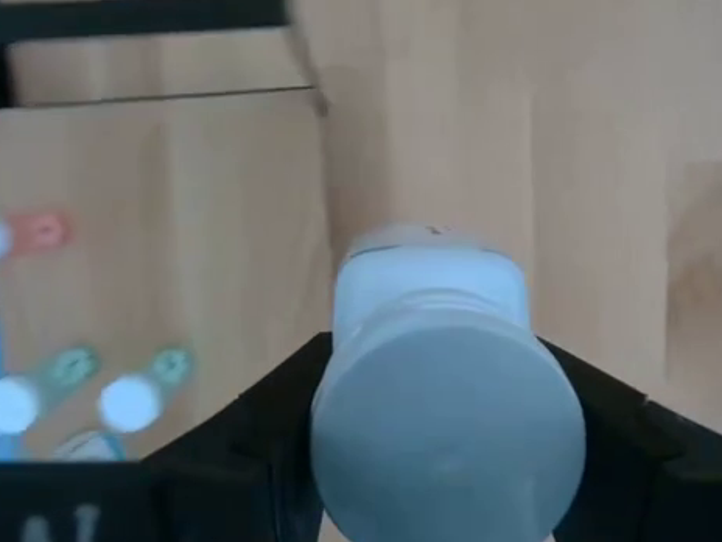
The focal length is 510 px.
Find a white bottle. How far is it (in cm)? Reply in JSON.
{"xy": [448, 430], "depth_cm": 6.6}
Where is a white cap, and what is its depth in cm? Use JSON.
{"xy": [10, 405], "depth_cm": 23.6}
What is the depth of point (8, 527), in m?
0.035
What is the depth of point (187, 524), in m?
0.038
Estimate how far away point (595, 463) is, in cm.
6.9
